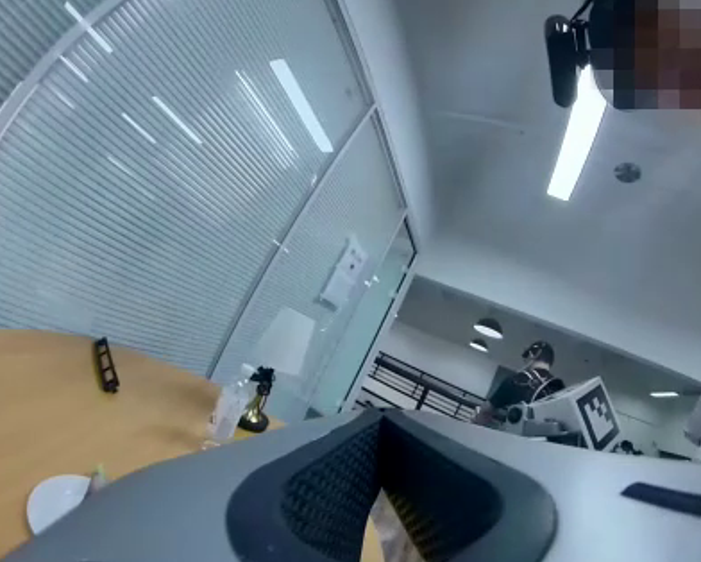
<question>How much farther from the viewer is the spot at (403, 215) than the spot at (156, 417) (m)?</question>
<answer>1.86 meters</answer>
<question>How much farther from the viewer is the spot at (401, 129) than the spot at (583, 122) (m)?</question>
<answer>0.65 meters</answer>
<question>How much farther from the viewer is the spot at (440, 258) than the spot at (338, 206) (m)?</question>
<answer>1.49 meters</answer>
